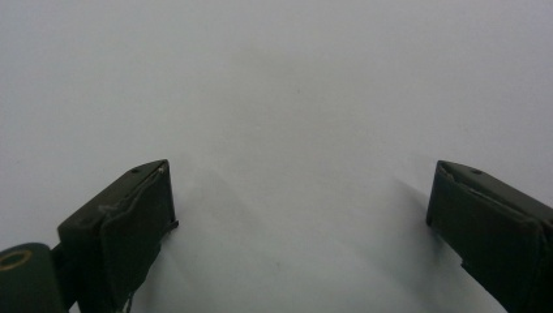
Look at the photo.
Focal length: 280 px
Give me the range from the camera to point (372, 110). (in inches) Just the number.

4.9

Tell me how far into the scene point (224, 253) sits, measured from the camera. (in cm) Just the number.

9.9

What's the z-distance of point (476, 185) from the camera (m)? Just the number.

0.070

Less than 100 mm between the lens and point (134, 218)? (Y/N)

Y

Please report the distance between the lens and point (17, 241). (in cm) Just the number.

10.0

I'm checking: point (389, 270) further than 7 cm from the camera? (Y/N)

Y

